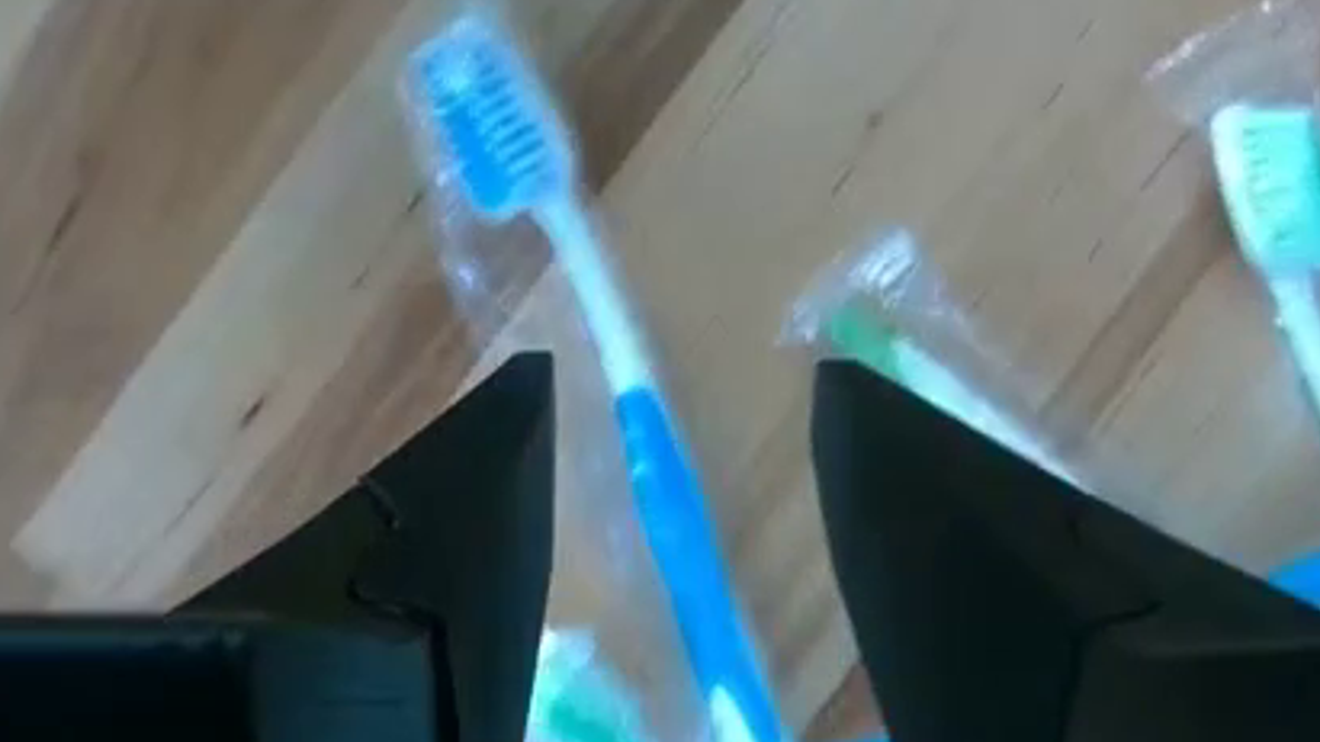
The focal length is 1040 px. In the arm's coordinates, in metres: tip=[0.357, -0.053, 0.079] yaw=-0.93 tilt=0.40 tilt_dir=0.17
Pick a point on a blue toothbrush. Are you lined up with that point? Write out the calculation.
Blue toothbrush: at (576, 274)
Going straight down, the gripper lands at: (569, 349)
Offset right in the image: about 0.001 m
Offset up in the image: about 0.013 m
Image right, in the arm's axes = (cos(yaw), sin(yaw)) = (cos(-0.93), sin(-0.93)) = (0.598, -0.802)
Image up, in the arm's axes = (-sin(yaw), cos(yaw)) = (0.802, 0.598)
Move = offset right * image right + offset up * image up = 0.001 * (0.598, -0.802) + 0.013 * (0.802, 0.598) = (0.011, 0.007) m
New position = tip + move = (0.357, -0.053) + (0.011, 0.007) = (0.368, -0.046) m
Distance to move = sqrt(0.011^2 + 0.007^2) = 0.013 m
Lined up (within 0.02 m)? 0.013 < 0.02, so yes
